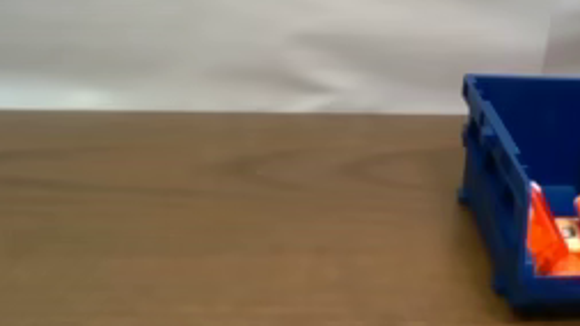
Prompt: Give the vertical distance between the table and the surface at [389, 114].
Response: ~0.0 centimeters

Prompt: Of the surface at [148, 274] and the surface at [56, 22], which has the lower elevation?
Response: The surface at [148, 274]

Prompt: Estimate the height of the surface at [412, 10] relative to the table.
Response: ~8.9 centimeters

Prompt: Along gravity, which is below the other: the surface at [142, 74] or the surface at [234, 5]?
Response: The surface at [142, 74]

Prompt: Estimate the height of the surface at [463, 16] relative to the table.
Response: ~8.6 centimeters

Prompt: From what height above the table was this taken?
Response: ~25.3 centimeters

